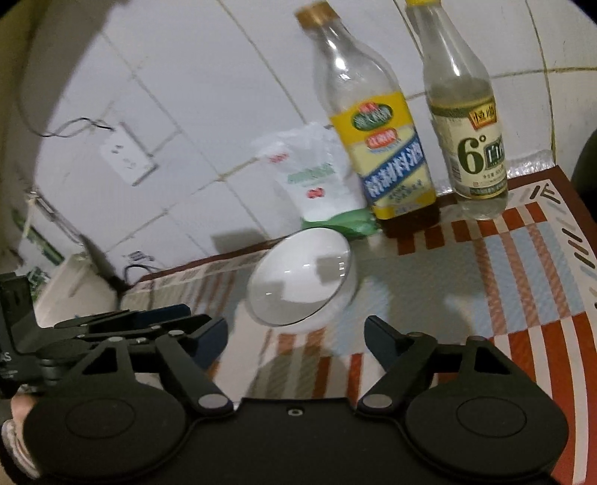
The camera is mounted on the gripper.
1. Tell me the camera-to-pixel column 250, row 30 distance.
22.3 cm
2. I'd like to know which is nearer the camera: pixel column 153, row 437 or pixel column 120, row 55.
pixel column 153, row 437
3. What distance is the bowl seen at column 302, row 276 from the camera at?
31.0 cm
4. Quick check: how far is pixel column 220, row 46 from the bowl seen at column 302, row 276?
28.9 cm
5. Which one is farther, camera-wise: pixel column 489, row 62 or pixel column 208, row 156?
pixel column 208, row 156
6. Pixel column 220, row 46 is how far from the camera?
24.2 cm
